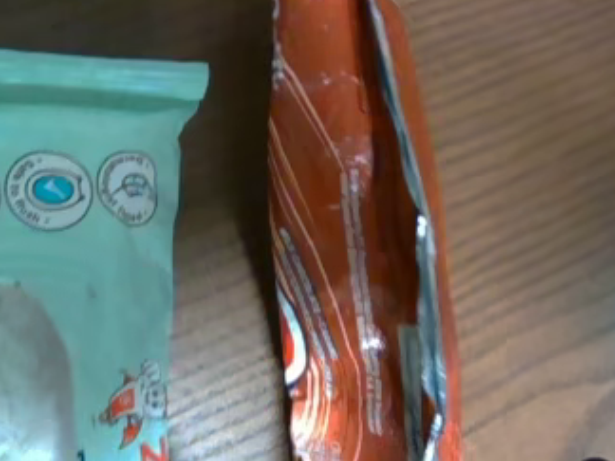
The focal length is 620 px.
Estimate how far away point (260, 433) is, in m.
0.15
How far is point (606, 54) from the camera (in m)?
0.18
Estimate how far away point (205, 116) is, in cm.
14.0
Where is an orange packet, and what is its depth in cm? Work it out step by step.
Location: (359, 219)
Endpoints: (279, 280), (445, 264)
Apparent size = √((445 - 279)² + (280 - 264)²) = 167 px
Real size ≈ 3.5 cm
Distance = focal length × real size / apparent size = 620 × 3.5 / 167 = 13.0 cm
